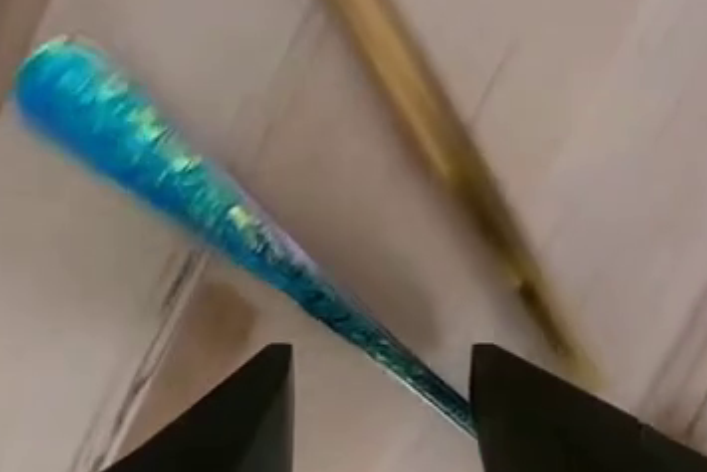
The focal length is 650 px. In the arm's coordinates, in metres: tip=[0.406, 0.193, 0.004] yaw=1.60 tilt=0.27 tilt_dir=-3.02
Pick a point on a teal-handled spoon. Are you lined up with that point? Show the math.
Teal-handled spoon: at (162, 178)
Where the gripper would land: (391, 359)
Error right in the picture ~ -0.039 m
Error up in the picture ~ 0.031 m
Picture right, in the arm's axes = (cos(yaw), sin(yaw)) = (cos(1.60), sin(1.60)) = (-0.029, 1.000)
Picture up, in the arm's axes = (-sin(yaw), cos(yaw)) = (-1.000, -0.029)
Move = error right * picture right + error up * picture up = -0.039 * (-0.029, 1.000) + 0.031 * (-1.000, -0.029) = (-0.030, -0.040) m
Goal = tip + move = (0.406, 0.193) + (-0.030, -0.040) = (0.376, 0.153) m
Length of the move = sqrt((-0.030)**2 + (-0.040)**2) = 0.050 m
Lined up (within 0.02 m)? 0.050 >= 0.02, so no
